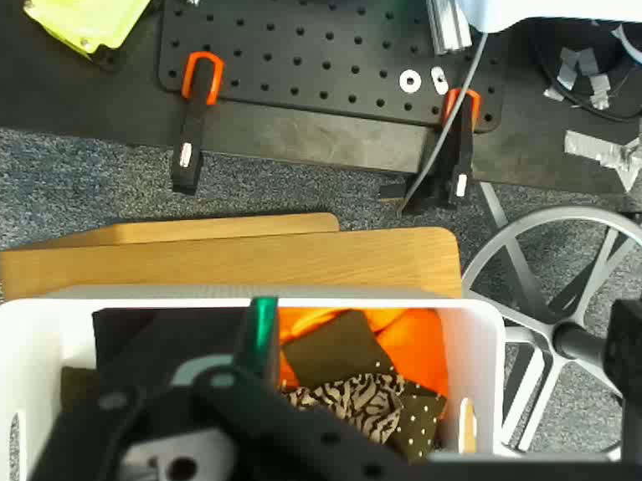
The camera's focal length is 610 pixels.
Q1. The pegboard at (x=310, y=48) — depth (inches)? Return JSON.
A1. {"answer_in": 20.8}

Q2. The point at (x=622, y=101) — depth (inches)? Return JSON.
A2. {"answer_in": 23.0}

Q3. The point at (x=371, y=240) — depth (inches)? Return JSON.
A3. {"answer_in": 24.4}

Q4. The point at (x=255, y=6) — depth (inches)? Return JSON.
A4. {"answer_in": 20.4}

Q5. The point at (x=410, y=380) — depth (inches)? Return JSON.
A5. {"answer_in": 22.2}

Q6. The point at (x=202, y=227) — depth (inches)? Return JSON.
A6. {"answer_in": 47.8}

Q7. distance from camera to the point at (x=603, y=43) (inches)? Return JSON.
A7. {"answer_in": 22.6}

